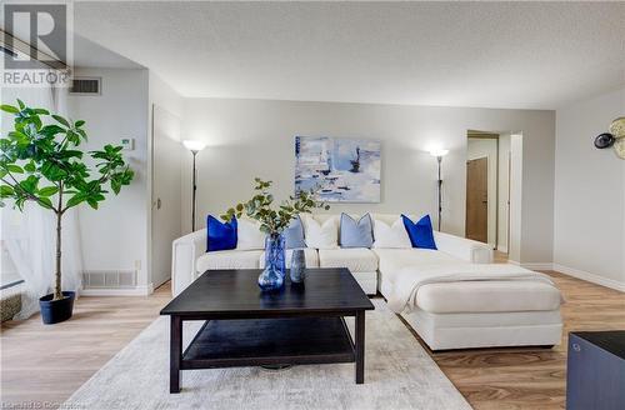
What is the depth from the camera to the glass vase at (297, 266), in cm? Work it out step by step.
Opposite edges: (299, 248), (296, 284)
Actual size across the view ≈ 25.7 cm
Apparent size = √((299 - 296)² + (284 - 248)²) = 36 px
Focal length ≈ 300 px
Depth = focal length · actual size / apparent size = 300 · 25.7 / 36 = 214.2 cm
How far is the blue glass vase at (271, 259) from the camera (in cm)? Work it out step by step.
Opposite edges: (271, 234), (271, 291)
Actual size across the view ≈ 38.7 cm
Apparent size = 291 - 234 = 57 px
Depth = focal length · actual size / apparent size = 300 · 38.7 / 57 = 203.7 cm
